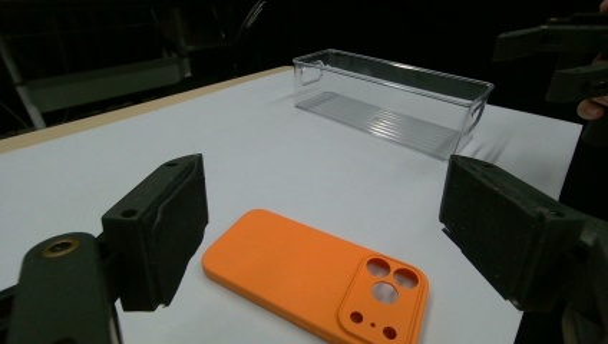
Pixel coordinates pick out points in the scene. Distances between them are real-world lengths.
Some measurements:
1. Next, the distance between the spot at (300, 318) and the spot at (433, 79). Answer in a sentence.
The spot at (300, 318) and the spot at (433, 79) are 379 millimeters apart.
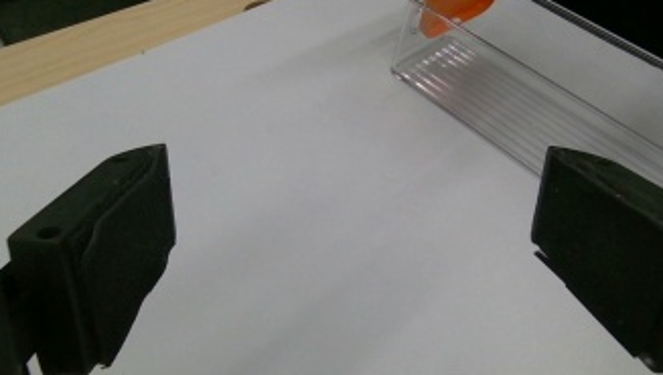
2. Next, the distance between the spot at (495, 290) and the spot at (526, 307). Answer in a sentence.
The spot at (495, 290) and the spot at (526, 307) are 19 millimeters apart.
